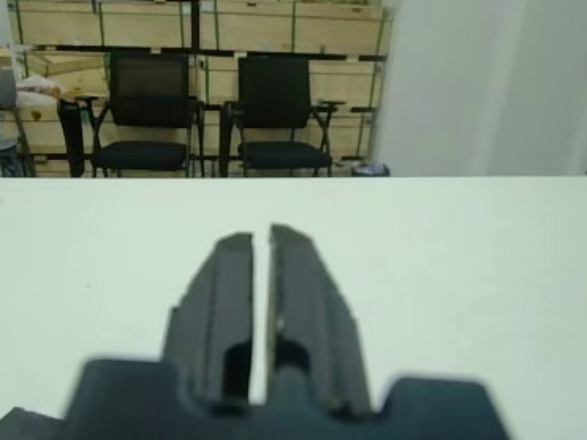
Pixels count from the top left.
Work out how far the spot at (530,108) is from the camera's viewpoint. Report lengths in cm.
274
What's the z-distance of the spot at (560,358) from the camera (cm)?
30
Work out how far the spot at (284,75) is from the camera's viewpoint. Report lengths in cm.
248
